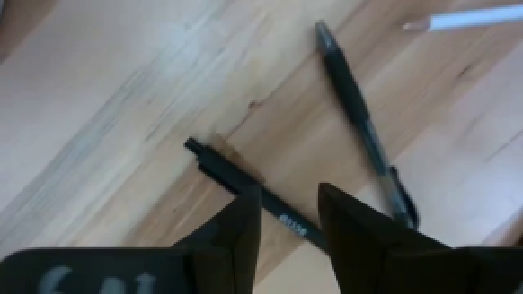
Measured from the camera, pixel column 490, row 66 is 14.8 cm away.
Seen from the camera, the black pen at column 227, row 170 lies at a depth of 14.0 cm.
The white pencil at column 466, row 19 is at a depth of 13.7 cm.
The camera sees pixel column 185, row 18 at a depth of 12.9 cm.
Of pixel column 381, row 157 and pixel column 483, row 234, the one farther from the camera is pixel column 483, row 234.
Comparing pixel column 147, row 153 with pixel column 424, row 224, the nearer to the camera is pixel column 147, row 153.
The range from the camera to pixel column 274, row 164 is 14.8 cm.
